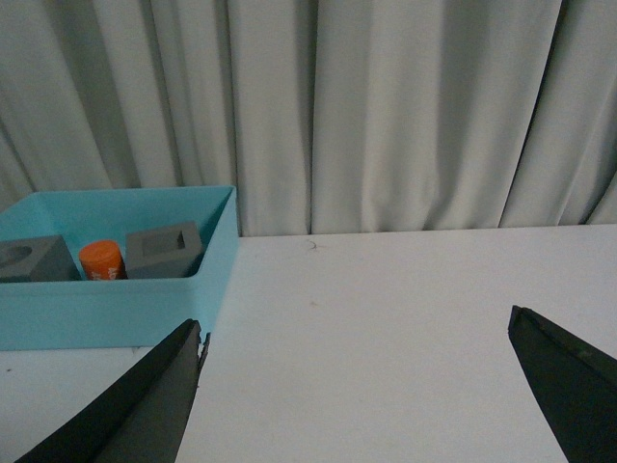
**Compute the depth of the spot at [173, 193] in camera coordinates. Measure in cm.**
57.3 centimetres

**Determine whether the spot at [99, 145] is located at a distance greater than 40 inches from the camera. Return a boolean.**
false

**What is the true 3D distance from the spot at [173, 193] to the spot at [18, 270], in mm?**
216 millimetres

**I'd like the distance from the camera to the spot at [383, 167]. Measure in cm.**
59.2 centimetres

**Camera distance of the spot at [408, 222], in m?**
0.647 metres

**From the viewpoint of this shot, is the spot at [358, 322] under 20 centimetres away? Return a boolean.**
false

